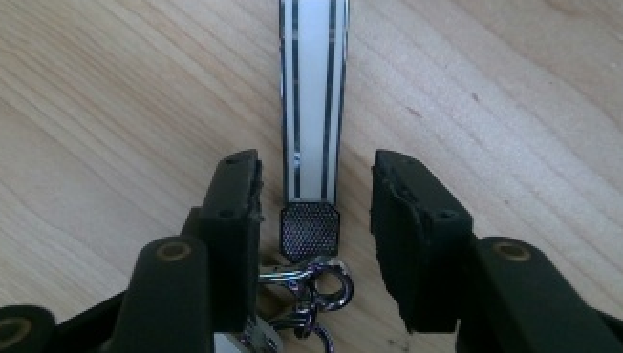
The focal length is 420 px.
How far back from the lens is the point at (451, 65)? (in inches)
roughly 4.7 inches
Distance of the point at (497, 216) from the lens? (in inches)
roughly 4.8 inches
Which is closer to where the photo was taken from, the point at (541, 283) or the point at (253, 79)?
the point at (541, 283)
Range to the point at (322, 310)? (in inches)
roughly 4.7 inches
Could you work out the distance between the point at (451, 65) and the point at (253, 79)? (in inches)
roughly 2.2 inches
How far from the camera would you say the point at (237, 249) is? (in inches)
roughly 2.8 inches
